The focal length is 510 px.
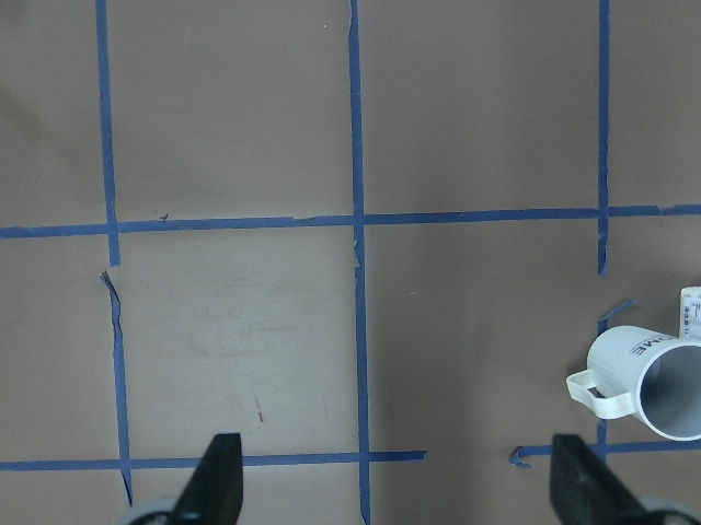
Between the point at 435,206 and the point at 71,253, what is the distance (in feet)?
1.180

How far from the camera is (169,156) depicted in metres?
0.493

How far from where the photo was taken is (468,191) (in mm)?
498

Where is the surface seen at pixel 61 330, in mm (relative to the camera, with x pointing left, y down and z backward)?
(289, 66, -503)

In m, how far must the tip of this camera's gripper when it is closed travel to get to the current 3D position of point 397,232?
0.352

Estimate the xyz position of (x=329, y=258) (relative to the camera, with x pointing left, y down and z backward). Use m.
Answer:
(0.024, -0.006, -0.501)

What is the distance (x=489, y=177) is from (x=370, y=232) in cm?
12.7

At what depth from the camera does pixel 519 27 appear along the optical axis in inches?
19.22

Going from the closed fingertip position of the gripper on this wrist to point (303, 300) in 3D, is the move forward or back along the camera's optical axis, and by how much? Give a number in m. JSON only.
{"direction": "forward", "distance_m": 0.343}

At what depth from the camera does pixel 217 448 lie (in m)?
0.134

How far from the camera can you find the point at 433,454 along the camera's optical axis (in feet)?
1.686

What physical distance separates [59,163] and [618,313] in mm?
569

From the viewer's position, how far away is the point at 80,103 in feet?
1.605

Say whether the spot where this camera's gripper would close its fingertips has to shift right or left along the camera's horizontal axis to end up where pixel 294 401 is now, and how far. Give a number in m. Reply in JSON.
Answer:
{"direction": "left", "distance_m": 0.072}

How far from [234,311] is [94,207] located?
0.556 feet

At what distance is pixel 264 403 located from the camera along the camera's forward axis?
20.05 inches

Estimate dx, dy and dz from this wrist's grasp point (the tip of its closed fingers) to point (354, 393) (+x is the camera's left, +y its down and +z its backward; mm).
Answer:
(12, 72, -349)

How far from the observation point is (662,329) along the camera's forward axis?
0.509 metres

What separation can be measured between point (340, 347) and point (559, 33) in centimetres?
37.2

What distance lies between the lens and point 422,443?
51.3cm

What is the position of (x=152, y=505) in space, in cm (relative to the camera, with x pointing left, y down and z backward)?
(20.2, 24.4, -51.2)

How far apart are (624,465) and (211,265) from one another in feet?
1.524
